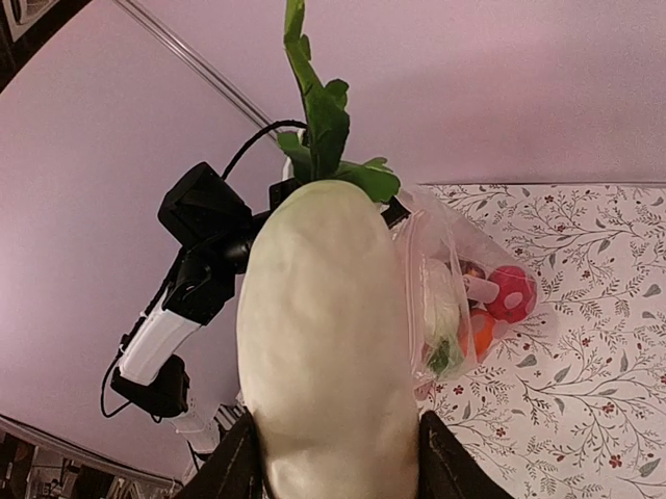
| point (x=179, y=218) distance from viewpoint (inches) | 12.3 |
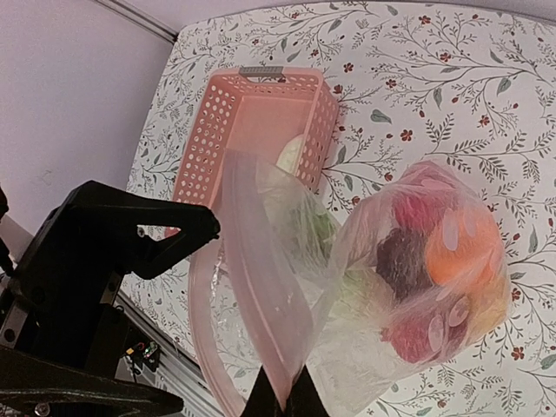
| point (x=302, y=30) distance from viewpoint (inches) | 18.0 |
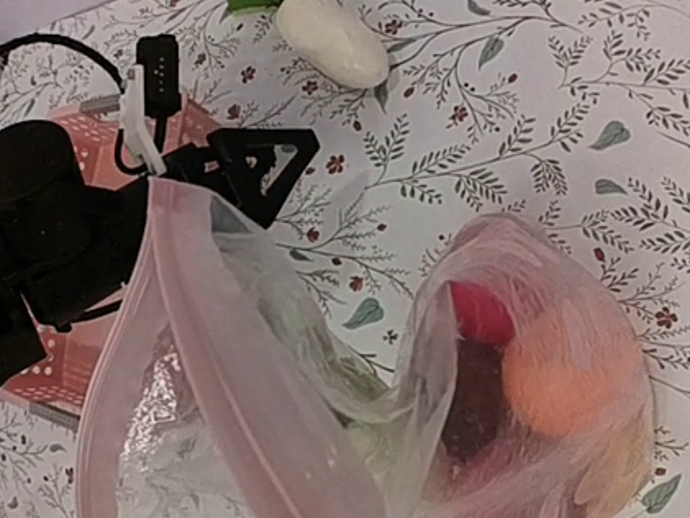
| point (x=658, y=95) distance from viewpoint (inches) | 14.0 |
